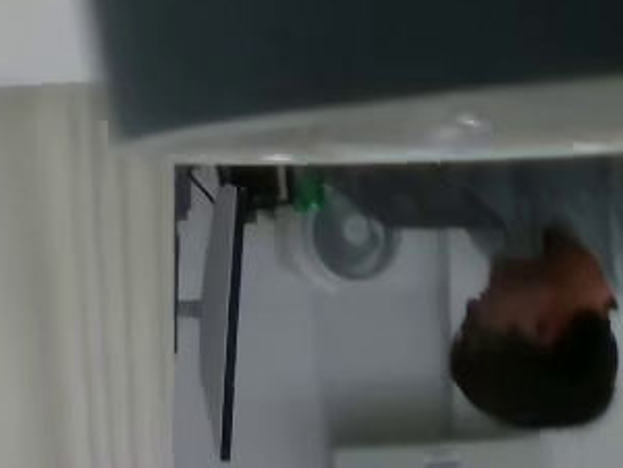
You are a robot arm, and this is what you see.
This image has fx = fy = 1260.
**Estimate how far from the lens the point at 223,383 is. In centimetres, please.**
161 cm

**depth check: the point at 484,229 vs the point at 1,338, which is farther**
The point at 484,229

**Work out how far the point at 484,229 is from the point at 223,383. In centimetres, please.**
40 cm

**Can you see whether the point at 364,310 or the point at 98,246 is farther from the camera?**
The point at 364,310

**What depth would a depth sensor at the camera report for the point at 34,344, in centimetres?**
76 cm

